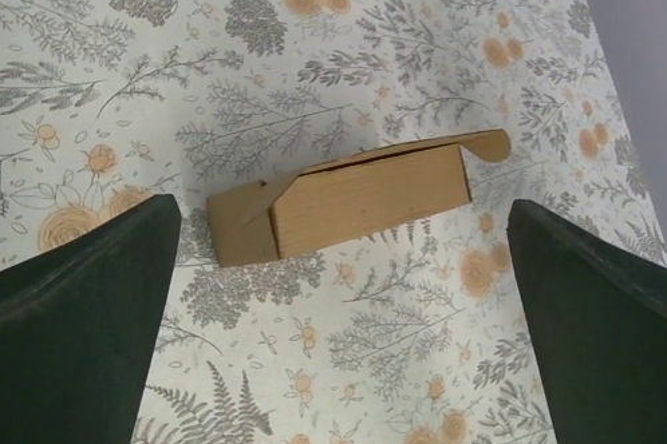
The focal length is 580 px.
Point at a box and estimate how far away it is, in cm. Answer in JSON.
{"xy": [346, 198], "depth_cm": 38.9}
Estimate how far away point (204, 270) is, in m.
0.415
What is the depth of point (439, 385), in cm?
50.5
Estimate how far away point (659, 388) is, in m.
0.078
